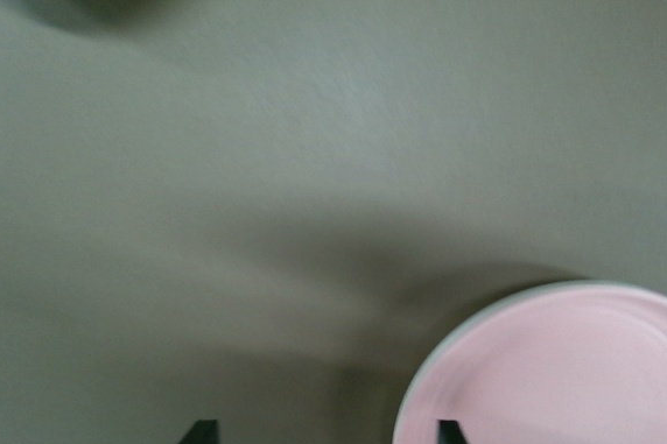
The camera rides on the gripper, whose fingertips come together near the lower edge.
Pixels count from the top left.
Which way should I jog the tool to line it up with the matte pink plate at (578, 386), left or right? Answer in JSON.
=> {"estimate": "right"}
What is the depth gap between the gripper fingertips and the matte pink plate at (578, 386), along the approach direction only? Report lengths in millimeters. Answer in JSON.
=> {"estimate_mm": 95}
